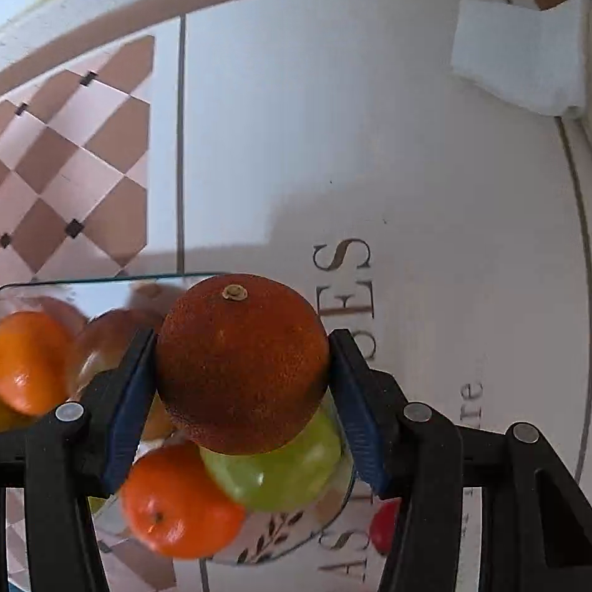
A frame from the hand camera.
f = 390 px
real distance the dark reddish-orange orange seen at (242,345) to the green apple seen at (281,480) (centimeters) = 7
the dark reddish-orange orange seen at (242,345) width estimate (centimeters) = 5
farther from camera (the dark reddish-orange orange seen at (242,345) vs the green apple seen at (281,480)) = green apple
